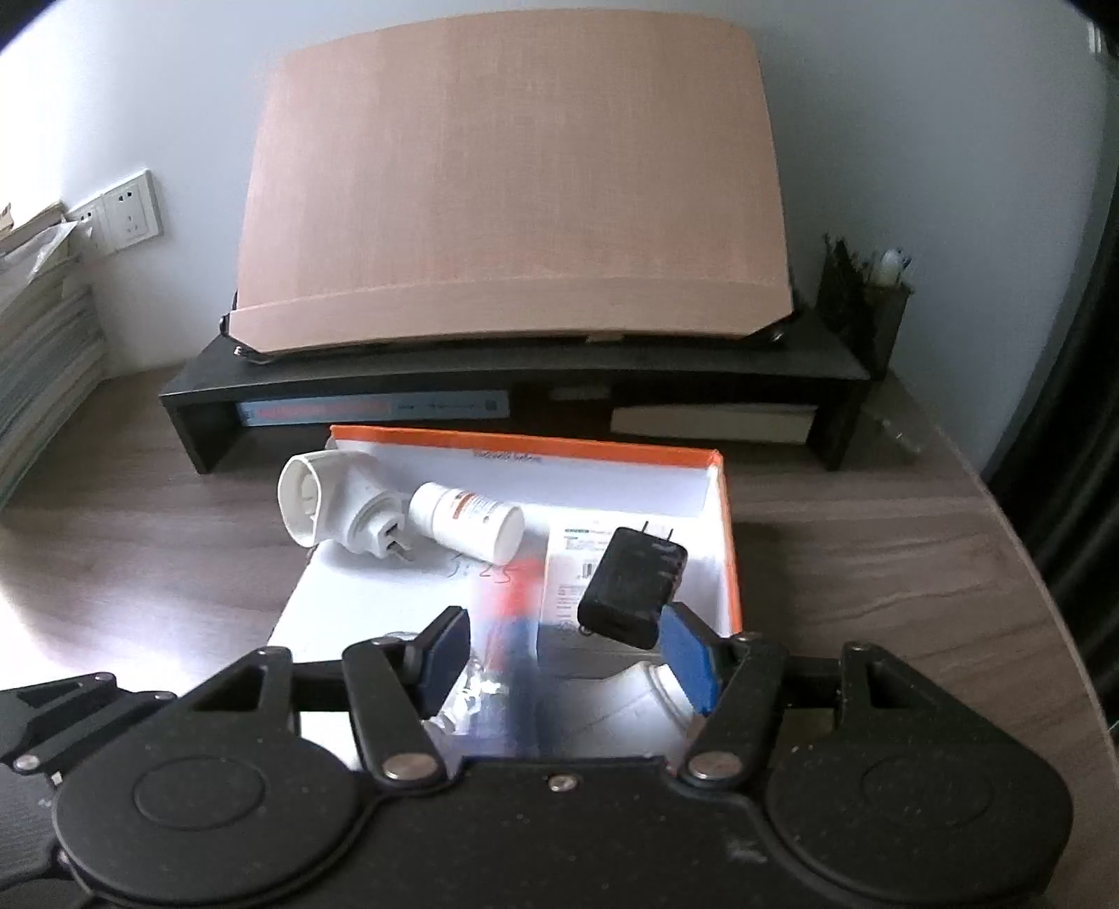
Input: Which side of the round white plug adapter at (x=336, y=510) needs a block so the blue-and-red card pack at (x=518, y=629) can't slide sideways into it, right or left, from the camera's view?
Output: right
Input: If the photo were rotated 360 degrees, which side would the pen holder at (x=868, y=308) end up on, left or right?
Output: right
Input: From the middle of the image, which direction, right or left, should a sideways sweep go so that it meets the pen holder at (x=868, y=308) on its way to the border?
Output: right
